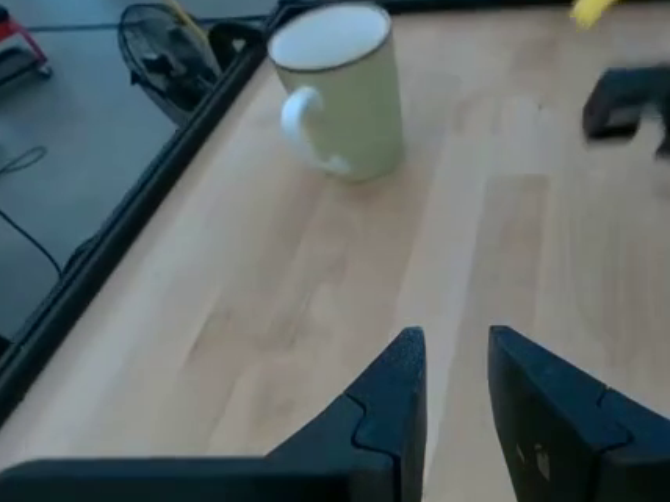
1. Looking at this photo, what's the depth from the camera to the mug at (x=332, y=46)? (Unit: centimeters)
36.9 cm
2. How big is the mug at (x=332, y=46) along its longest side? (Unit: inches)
5.4 in
